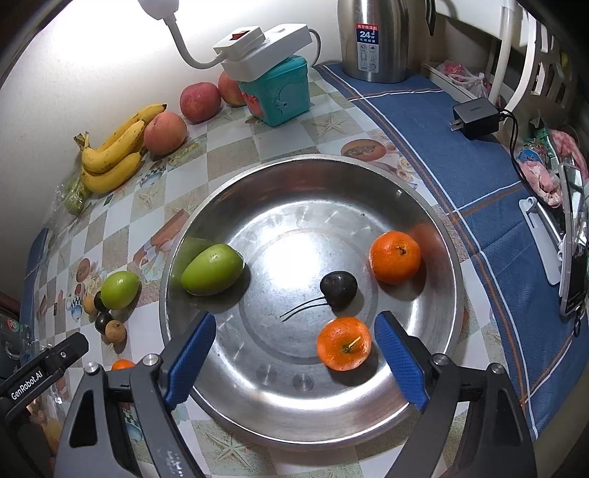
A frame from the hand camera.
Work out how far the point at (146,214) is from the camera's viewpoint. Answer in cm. Approx. 25.2 cm
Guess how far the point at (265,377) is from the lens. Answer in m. Approx. 0.157 m
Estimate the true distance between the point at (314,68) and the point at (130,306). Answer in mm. Approx. 511 mm
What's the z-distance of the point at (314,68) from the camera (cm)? Approx. 34.3 cm
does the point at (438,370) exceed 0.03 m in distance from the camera Yes
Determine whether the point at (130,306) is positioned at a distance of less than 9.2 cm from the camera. No
